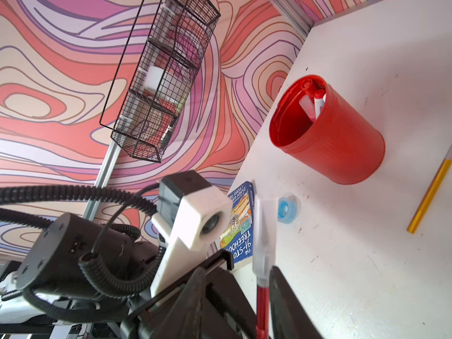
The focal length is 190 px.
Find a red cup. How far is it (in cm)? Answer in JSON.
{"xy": [343, 152], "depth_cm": 26.4}
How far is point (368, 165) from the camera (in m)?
0.291
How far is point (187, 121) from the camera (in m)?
0.619
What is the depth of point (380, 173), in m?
0.294
